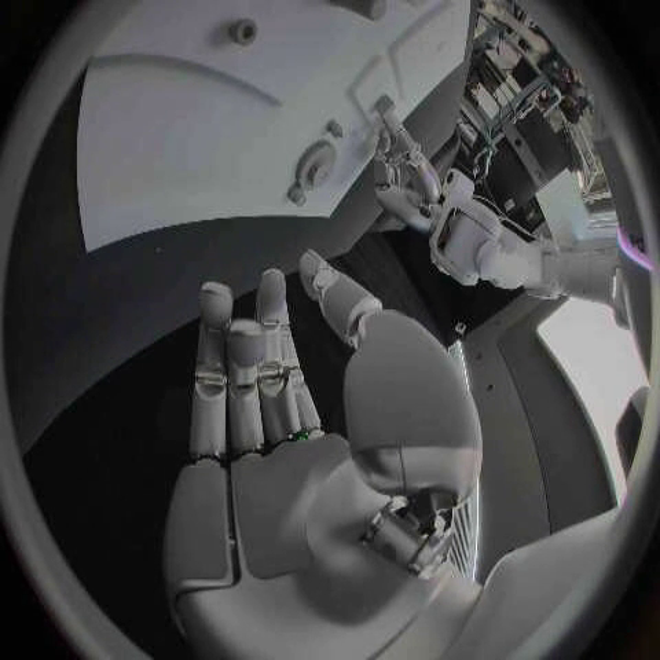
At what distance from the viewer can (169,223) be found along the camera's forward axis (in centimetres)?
11.8

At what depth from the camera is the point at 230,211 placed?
17.1 centimetres

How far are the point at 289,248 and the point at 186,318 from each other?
0.762ft

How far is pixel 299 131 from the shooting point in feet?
0.485

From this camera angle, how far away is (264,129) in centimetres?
12.2

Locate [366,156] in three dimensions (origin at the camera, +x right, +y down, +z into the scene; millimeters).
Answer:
(75, -249, 273)

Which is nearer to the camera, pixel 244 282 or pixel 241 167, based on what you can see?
pixel 241 167

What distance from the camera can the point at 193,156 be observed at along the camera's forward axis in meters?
0.093

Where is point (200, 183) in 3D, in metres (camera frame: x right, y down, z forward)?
(-0.104, -0.098, 0.117)

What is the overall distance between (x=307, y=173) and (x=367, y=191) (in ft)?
1.003

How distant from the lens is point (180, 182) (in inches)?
3.97

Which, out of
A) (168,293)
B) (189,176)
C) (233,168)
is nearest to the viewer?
(189,176)

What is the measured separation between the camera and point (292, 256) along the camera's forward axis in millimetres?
425

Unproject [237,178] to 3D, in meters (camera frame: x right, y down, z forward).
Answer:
(-0.083, -0.116, 0.144)

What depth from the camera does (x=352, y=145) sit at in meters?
0.223

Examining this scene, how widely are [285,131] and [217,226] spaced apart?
10.8 cm

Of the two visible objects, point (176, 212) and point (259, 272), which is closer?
point (176, 212)

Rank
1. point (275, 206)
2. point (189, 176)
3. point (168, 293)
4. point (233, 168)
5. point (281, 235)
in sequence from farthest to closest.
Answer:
point (281, 235) → point (275, 206) → point (168, 293) → point (233, 168) → point (189, 176)

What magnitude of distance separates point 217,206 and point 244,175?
36mm

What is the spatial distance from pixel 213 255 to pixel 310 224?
0.214 m

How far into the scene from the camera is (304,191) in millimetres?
247

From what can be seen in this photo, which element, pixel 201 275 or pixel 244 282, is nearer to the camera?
pixel 201 275

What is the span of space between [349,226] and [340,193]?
257 mm
